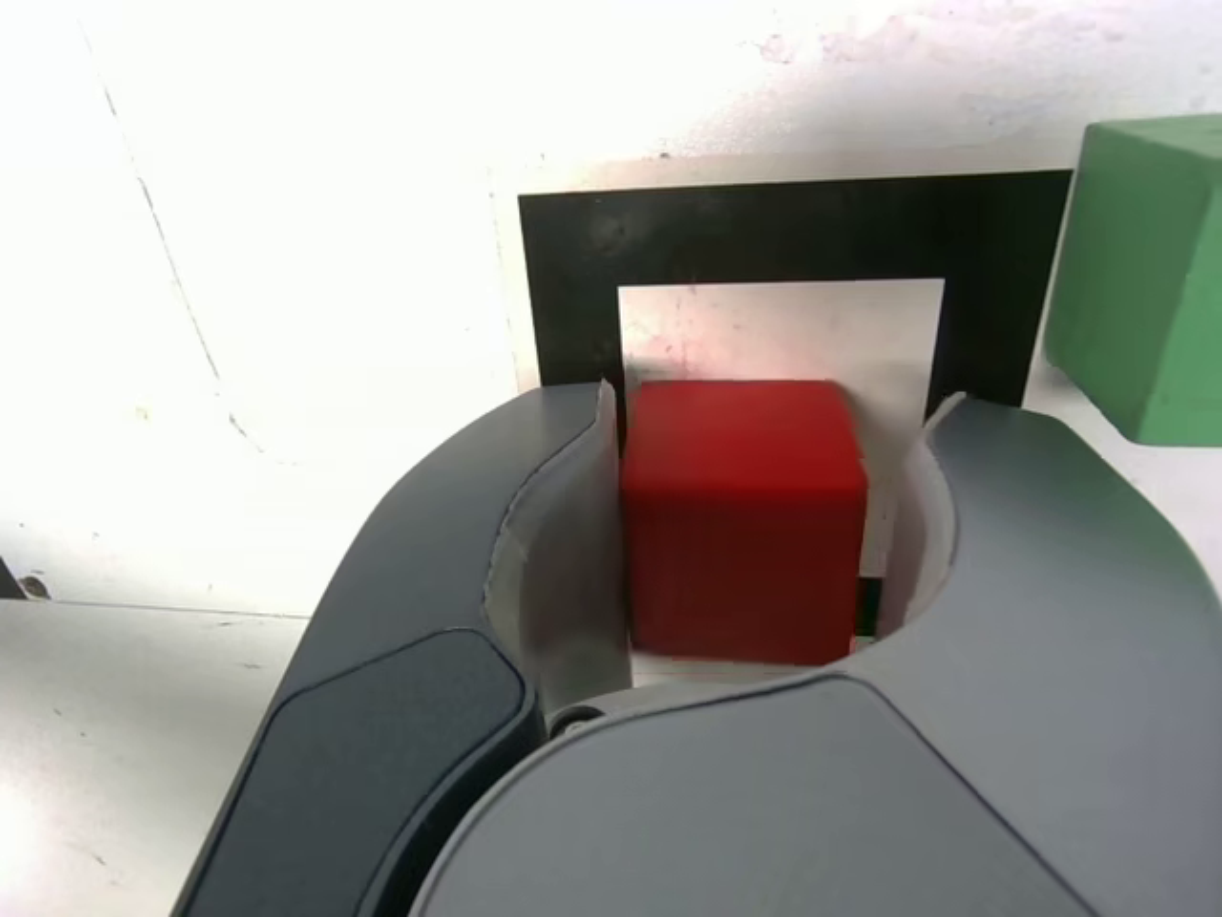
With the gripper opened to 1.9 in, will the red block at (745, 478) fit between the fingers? Yep.
